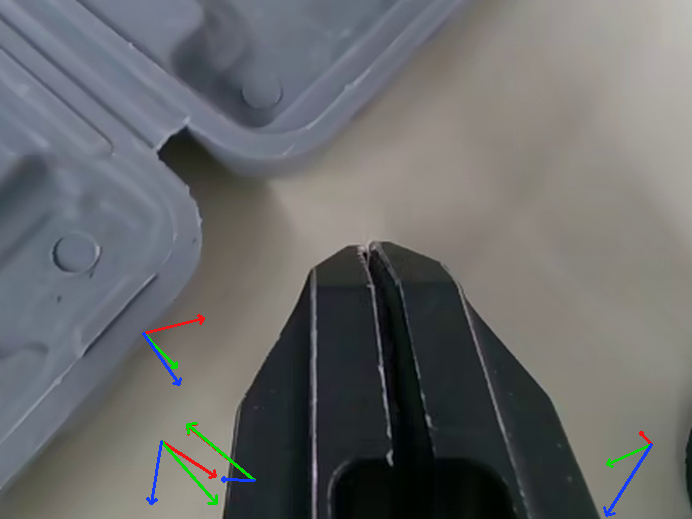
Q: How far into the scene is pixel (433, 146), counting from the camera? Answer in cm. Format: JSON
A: {"result_cm": 13.9}
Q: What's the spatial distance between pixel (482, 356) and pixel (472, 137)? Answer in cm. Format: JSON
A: {"result_cm": 8.4}
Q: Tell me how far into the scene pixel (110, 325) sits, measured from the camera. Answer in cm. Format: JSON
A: {"result_cm": 10.7}
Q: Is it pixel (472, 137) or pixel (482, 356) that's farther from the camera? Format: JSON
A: {"result": "pixel (472, 137)"}
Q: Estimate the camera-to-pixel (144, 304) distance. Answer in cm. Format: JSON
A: {"result_cm": 10.8}
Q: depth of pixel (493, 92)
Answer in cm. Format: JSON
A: {"result_cm": 14.6}
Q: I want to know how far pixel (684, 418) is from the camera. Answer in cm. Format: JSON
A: {"result_cm": 13.5}
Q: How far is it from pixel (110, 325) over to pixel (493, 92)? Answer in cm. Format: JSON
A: {"result_cm": 9.7}
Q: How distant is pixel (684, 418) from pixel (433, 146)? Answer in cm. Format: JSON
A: {"result_cm": 7.5}
